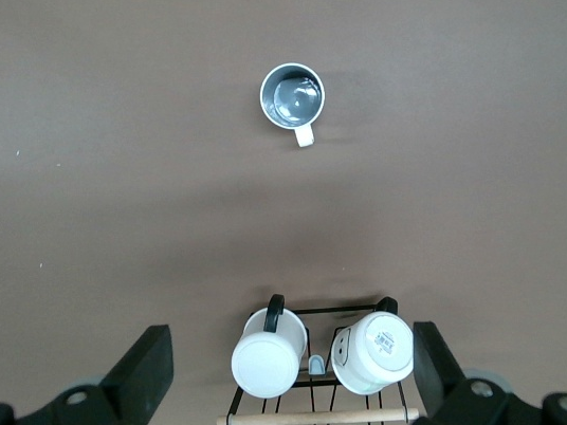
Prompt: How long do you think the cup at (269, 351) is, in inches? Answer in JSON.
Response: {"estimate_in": 4.7}

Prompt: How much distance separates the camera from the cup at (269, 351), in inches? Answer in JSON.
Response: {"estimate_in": 20.5}

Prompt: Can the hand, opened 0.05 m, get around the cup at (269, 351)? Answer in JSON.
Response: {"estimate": false}

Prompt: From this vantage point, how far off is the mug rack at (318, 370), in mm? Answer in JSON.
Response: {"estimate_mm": 532}

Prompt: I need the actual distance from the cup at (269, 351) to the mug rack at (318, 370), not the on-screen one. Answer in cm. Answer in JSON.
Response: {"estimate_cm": 7.1}

